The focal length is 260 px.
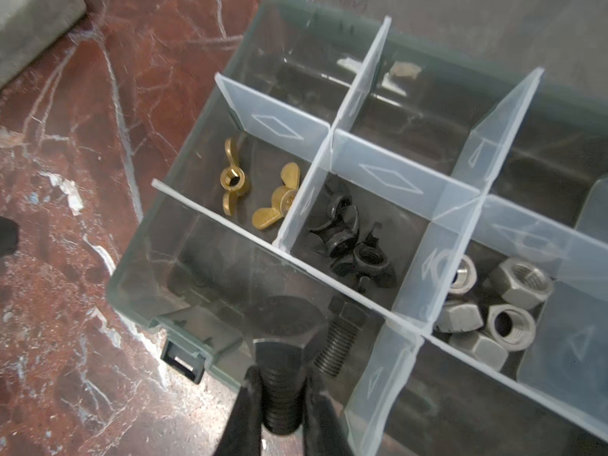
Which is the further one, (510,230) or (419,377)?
(419,377)

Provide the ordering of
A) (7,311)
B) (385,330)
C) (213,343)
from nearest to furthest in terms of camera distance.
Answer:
(213,343) < (385,330) < (7,311)

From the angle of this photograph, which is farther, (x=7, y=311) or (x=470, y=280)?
(x=7, y=311)

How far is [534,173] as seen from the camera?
17.9 cm

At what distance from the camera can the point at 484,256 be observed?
0.170 m

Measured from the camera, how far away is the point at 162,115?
0.203 m

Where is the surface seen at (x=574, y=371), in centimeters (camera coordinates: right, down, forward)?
(12.2, 6.1, 13.0)

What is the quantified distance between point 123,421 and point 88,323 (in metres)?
0.070

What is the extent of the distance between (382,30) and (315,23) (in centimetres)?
4.8

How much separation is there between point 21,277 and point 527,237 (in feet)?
1.112

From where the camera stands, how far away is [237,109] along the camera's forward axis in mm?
165

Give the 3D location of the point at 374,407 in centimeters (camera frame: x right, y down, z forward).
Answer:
(3.1, 7.6, 12.0)

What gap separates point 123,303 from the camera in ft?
0.434

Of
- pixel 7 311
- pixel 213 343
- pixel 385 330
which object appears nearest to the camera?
pixel 213 343

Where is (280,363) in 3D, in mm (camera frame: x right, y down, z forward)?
(-7, 35, 71)

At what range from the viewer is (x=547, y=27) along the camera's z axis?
19.6cm

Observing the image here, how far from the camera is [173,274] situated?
17.9cm

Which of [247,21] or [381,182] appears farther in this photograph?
[247,21]

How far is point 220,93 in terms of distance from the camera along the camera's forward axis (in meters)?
0.149

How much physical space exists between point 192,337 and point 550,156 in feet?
0.762

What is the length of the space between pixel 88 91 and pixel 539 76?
31.1cm

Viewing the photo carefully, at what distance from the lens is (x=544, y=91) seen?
0.140 m

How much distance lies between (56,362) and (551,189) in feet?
1.162
